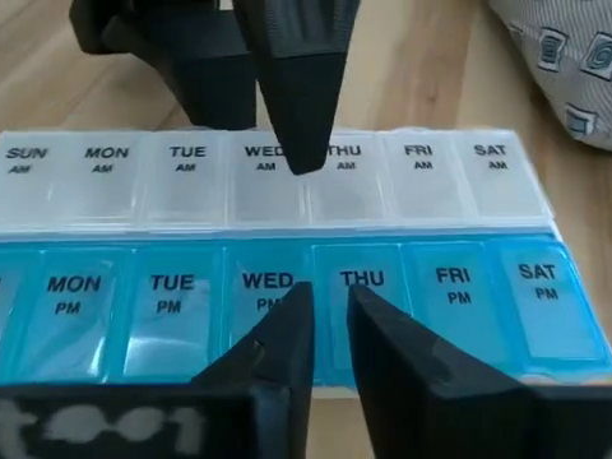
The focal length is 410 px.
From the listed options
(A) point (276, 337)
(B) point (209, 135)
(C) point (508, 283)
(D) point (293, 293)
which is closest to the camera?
(A) point (276, 337)

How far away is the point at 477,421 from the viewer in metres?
0.046

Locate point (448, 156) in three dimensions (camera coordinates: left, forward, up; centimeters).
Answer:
(-4.8, 14.2, 2.5)

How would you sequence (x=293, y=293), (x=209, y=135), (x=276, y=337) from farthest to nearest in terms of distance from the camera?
(x=209, y=135) > (x=293, y=293) > (x=276, y=337)

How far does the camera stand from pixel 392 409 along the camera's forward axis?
0.238 ft

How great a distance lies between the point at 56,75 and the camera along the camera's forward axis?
16.0 centimetres

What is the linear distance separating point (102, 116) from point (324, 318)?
11.3 centimetres

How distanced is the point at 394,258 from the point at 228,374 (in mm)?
73

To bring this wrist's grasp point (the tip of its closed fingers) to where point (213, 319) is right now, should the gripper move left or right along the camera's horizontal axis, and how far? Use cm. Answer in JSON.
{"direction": "left", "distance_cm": 3.3}

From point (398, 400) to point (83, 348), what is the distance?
8.3cm

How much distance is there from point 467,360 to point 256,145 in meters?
0.101

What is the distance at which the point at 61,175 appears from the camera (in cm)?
13.4

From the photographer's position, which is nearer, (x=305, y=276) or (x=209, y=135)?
(x=305, y=276)

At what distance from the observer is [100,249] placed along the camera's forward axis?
12.1 cm

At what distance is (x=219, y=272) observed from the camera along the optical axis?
11.9cm

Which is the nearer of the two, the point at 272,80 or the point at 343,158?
the point at 272,80

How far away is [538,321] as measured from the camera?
113 mm

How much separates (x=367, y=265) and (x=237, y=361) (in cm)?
6.4

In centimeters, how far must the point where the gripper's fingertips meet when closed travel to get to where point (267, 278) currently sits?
2.2

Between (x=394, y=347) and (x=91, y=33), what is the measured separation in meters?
0.175

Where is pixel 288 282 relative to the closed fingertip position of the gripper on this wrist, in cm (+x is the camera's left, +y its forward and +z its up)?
(1.3, 0.9, 0.5)

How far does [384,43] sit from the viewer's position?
0.172 metres

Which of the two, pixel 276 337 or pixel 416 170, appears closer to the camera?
pixel 276 337

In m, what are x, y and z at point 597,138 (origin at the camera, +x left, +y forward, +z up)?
(-0.102, 0.146, 0.032)

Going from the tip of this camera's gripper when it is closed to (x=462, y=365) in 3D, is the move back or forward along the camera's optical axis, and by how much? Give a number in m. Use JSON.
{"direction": "back", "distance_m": 0.045}

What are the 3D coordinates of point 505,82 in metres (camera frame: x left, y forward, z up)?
(-0.079, 0.165, 0.058)

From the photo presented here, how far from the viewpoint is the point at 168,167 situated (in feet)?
0.450
